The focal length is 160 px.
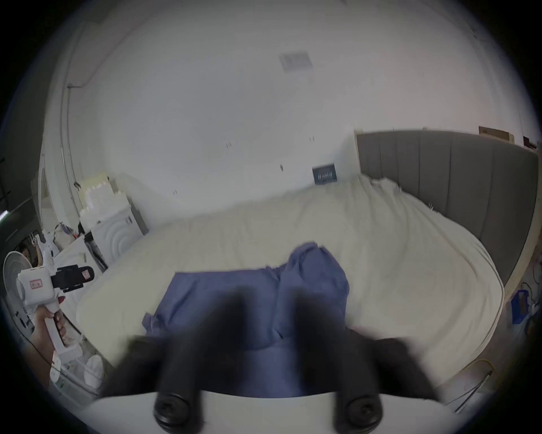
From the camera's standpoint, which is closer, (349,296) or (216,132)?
(349,296)

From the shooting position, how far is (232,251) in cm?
60.6

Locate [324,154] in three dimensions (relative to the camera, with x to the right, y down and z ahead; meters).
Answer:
(0.397, -0.470, 1.101)

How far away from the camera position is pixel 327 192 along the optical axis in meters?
0.872

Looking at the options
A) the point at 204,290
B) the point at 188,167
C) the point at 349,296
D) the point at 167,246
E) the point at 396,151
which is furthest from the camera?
the point at 188,167

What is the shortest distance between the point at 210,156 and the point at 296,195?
74.8cm

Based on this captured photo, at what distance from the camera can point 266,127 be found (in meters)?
1.047

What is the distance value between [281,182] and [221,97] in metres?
0.820

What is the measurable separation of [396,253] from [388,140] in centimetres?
56.8

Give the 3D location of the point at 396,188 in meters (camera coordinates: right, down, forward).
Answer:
(0.555, -0.126, 0.562)

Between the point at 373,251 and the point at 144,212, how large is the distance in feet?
6.423

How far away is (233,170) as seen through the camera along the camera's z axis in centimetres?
118.9

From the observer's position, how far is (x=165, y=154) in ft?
3.763

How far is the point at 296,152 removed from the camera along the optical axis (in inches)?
43.68

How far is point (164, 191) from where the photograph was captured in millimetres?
1290

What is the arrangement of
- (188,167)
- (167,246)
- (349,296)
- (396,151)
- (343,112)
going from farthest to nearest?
1. (188,167)
2. (343,112)
3. (167,246)
4. (396,151)
5. (349,296)

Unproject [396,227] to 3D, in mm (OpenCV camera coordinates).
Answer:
(397, 34, 405)

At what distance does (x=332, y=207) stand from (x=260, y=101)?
918 millimetres

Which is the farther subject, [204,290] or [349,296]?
[204,290]

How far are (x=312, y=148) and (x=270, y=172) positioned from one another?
366 millimetres

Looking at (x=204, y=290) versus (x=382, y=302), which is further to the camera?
(x=204, y=290)

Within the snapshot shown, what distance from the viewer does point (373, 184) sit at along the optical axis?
28.96 inches

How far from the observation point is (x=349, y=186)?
852 mm
